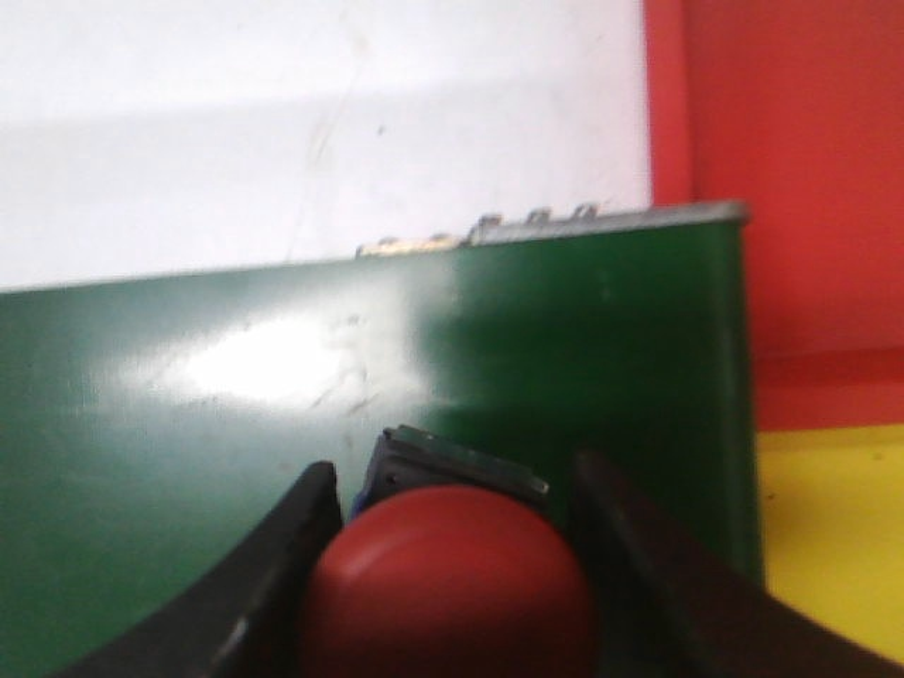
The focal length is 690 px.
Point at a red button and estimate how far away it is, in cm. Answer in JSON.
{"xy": [445, 579], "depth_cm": 8.2}
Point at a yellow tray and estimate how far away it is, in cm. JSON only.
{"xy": [834, 537], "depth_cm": 25.3}
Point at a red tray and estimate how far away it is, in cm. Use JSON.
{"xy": [805, 185], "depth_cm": 26.0}
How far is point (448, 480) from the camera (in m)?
0.11
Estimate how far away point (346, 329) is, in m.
0.20
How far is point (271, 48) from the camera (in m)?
0.28
